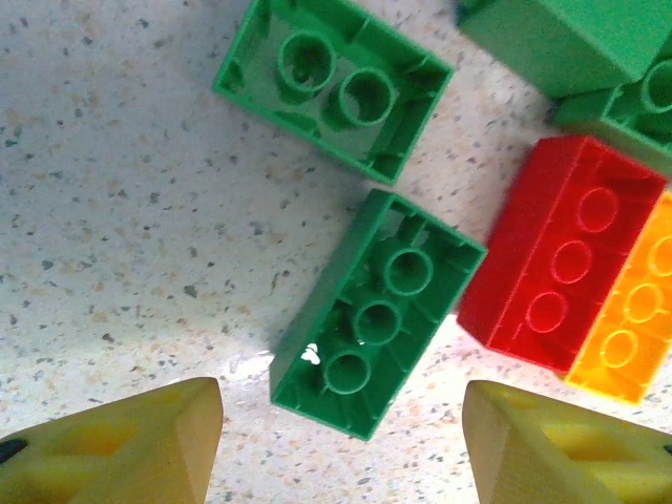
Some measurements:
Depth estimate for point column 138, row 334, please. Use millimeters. 121 mm
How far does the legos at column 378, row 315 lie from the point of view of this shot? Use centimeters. 11.9 cm
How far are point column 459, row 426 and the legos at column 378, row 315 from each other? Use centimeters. 6.3 cm
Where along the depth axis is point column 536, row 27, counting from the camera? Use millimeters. 99 mm
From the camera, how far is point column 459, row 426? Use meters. 0.148 m
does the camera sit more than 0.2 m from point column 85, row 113 no
